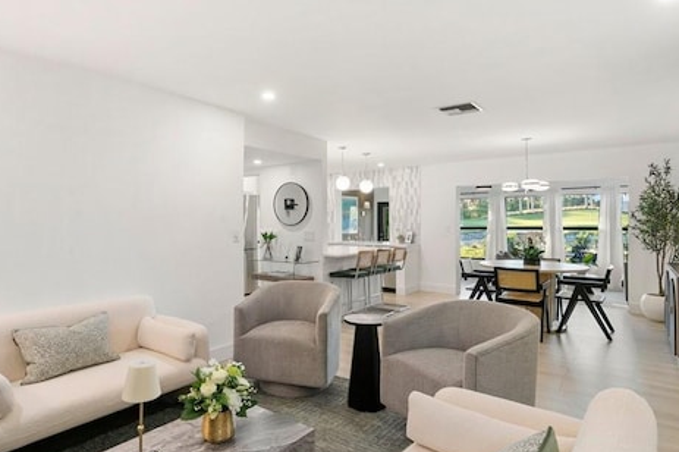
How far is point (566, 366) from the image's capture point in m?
4.49

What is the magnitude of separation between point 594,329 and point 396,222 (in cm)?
397

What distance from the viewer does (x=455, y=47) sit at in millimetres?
2964

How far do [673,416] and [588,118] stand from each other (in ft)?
9.69

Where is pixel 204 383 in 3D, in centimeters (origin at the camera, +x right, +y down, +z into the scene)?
(-60, 70, 193)

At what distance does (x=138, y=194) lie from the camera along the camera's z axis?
3531 millimetres

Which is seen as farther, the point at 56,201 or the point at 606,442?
the point at 56,201

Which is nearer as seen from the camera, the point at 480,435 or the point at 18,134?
the point at 480,435

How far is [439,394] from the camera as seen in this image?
2.08 meters

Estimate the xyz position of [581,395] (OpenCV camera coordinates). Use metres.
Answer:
(1.90, 1.34, 3.78)

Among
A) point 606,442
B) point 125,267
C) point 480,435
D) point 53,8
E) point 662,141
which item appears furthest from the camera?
point 662,141

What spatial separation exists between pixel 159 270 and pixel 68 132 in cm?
132

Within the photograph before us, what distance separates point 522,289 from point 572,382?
5.09ft

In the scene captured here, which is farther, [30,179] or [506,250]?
[506,250]

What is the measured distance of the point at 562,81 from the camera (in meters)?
3.73

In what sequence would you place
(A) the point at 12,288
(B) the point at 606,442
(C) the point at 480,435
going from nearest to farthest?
(B) the point at 606,442
(C) the point at 480,435
(A) the point at 12,288

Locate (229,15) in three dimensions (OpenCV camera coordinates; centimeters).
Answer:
(-61, -117, 240)

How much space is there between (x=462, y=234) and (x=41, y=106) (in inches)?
386

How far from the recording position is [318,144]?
19.8 feet

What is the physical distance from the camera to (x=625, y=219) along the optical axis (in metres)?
9.68

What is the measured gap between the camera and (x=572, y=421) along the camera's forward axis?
1746 millimetres

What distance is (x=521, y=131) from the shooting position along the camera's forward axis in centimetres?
564

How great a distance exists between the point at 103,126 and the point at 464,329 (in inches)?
120
